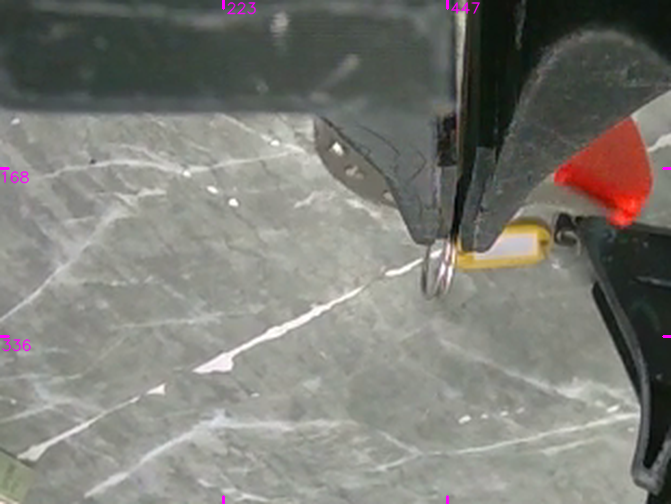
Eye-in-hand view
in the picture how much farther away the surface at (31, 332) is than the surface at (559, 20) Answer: 39.2cm
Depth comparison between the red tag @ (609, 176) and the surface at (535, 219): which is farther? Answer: the surface at (535, 219)
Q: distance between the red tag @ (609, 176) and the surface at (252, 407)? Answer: 22.5cm
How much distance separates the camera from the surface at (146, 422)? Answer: 46.4cm
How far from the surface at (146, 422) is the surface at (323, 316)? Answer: 11.8cm
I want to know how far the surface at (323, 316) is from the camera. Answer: 43.1cm
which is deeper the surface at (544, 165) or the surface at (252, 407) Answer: the surface at (252, 407)
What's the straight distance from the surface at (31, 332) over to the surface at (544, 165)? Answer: 38.2cm
